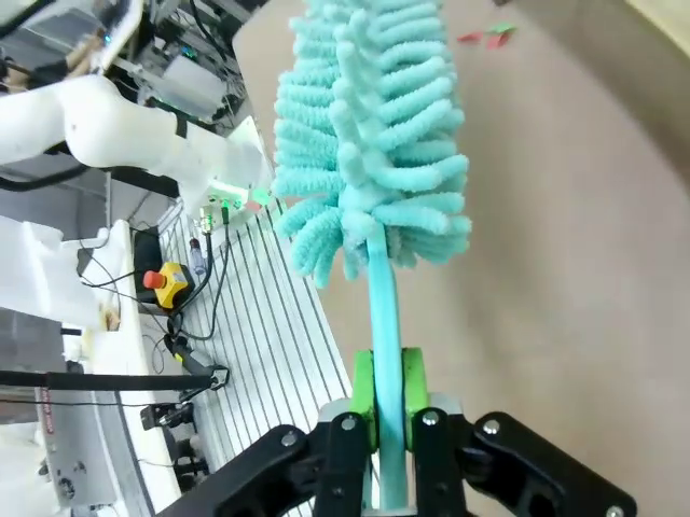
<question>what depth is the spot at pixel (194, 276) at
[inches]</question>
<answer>Looks like 32.0 in.</answer>
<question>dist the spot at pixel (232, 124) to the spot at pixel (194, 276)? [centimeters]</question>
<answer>Estimated: 126.6 cm.</answer>
